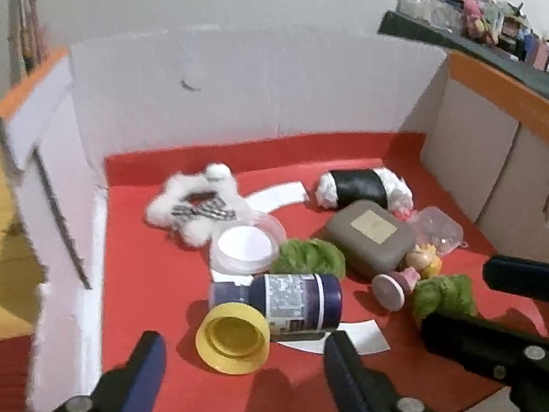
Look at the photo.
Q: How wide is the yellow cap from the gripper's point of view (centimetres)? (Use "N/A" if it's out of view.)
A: It's about 3.2 centimetres across.
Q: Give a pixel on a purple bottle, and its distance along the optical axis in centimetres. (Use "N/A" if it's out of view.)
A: (284, 304), 14.8 centimetres
